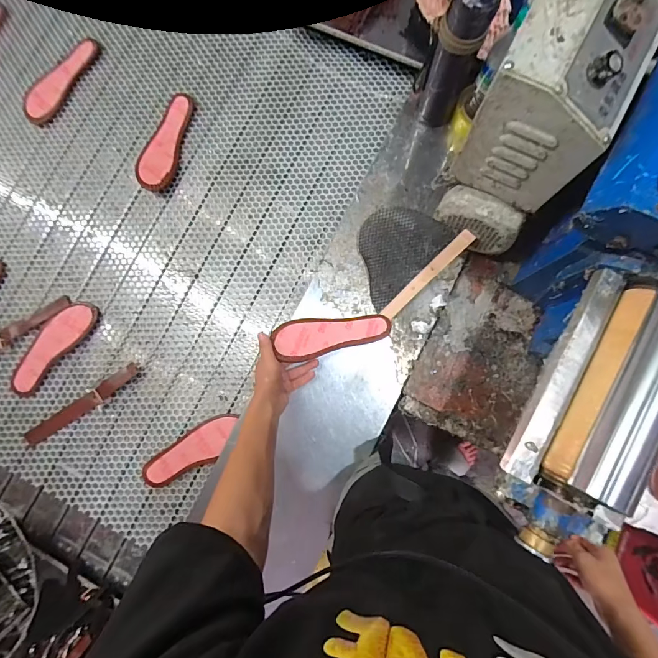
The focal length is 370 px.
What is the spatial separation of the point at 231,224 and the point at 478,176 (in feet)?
1.606

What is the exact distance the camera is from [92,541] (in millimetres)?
717

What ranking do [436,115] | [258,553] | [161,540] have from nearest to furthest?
[161,540] < [258,553] < [436,115]

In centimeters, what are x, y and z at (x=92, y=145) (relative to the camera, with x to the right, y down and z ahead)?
(-51.4, -39.8, 81.0)

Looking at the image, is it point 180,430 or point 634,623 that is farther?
point 180,430

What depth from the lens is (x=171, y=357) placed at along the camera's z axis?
2.495 feet

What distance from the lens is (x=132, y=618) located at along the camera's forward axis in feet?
0.778

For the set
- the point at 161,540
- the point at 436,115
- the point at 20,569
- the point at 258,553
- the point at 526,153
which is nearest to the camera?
the point at 161,540

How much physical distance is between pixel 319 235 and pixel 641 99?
519 millimetres

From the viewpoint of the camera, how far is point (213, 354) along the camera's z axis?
76.6 centimetres

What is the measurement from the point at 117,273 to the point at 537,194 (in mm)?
776

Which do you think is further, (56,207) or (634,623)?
(56,207)

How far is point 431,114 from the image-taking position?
0.748m

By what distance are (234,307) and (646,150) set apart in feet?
2.203

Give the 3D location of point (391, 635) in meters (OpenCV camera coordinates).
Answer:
(0.038, 0.186, 0.226)

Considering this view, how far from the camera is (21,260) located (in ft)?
2.552

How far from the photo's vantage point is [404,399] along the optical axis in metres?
0.688

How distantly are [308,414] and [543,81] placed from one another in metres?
0.581

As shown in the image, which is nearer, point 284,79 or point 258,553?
point 258,553

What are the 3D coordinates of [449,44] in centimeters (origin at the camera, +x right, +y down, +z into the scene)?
(18.8, -44.2, 58.0)

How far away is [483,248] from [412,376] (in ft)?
0.844

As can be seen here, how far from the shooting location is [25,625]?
0.604m

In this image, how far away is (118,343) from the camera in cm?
75.6
